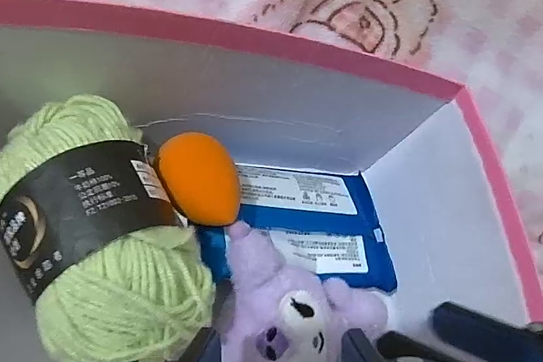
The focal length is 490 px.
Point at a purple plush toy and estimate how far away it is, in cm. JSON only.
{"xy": [279, 346], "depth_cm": 21.5}
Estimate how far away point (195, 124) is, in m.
0.241
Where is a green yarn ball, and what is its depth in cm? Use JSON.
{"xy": [116, 281], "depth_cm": 16.2}
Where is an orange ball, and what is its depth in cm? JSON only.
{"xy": [201, 179], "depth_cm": 21.7}
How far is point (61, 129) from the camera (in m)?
0.181
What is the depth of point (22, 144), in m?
0.176
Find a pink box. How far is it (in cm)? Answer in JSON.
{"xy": [175, 19], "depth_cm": 17.7}
